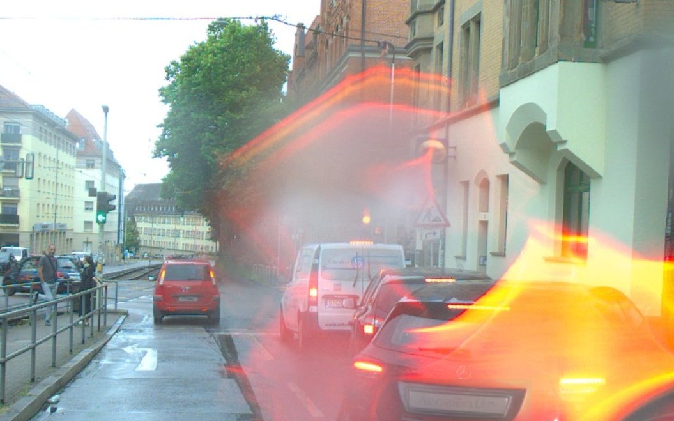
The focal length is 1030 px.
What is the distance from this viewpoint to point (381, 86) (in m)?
55.2

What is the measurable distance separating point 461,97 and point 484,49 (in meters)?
2.53

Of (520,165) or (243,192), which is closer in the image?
(520,165)

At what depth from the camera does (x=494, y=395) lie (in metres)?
5.64

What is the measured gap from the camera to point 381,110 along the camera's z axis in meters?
55.2

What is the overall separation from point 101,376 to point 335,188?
46.0 metres

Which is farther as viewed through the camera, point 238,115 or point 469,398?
point 238,115

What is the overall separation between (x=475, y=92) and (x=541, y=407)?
2255cm

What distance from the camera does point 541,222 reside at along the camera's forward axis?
70.4 ft

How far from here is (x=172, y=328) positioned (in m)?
23.5

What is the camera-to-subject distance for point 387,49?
54948mm

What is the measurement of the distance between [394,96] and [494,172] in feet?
100

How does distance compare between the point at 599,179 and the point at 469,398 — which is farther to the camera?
the point at 599,179

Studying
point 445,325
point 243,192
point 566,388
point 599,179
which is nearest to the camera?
point 566,388

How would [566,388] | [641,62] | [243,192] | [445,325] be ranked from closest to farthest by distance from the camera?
[566,388]
[445,325]
[641,62]
[243,192]

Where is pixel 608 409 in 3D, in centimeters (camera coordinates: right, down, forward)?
(140, 98, 542)

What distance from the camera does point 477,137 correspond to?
26.6m

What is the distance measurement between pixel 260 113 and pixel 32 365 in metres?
64.2

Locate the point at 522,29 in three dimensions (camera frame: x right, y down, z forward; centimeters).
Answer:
(362, -337, 2085)

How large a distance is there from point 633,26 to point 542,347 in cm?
1280

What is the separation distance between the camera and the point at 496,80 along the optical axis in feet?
82.5

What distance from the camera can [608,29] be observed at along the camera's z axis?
18272 millimetres

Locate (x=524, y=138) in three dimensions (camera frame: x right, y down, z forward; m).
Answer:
(3.66, -1.32, 20.69)
